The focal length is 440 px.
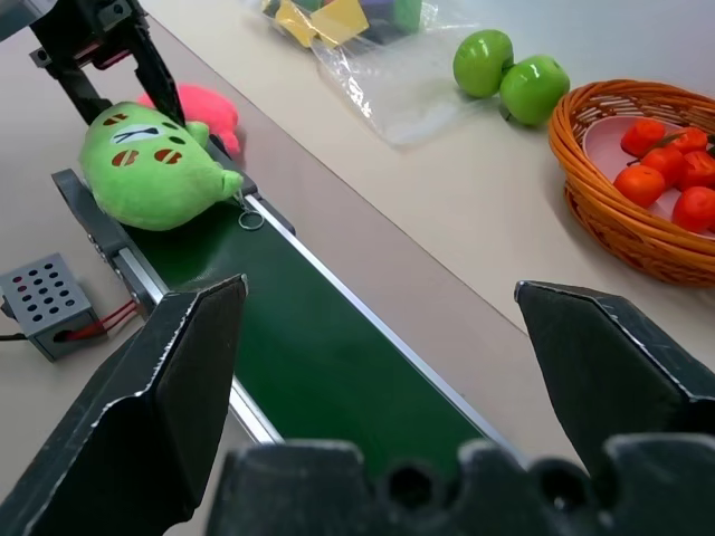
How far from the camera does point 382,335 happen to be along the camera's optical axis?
0.794 ft

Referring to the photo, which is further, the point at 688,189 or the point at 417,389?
the point at 688,189

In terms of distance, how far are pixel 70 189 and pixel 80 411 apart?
28.6 centimetres

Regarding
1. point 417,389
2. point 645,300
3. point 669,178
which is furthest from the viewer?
point 669,178

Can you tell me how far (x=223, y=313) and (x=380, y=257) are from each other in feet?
0.93

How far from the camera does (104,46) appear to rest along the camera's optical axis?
0.27 meters

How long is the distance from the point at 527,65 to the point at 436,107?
10.7 cm

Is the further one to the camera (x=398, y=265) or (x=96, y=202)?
(x=398, y=265)

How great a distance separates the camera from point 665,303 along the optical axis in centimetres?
35.6

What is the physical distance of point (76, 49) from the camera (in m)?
0.26

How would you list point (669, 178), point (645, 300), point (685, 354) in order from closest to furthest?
point (685, 354), point (645, 300), point (669, 178)

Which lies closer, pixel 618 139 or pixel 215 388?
pixel 215 388

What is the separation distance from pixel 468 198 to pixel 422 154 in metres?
0.07

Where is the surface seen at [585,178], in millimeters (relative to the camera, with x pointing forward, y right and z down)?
(348, 186, -70)

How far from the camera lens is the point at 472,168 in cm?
45.7

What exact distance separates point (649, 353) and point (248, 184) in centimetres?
28.2

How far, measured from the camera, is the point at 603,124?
0.46m

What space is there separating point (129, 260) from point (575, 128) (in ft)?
1.39

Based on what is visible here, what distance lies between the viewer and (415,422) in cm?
21.2

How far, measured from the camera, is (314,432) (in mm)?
203

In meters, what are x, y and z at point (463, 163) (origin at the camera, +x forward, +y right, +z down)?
(0.460, 0.116, -0.107)

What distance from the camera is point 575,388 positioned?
3.15 inches

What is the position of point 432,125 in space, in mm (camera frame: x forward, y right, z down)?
(494, 91, -157)
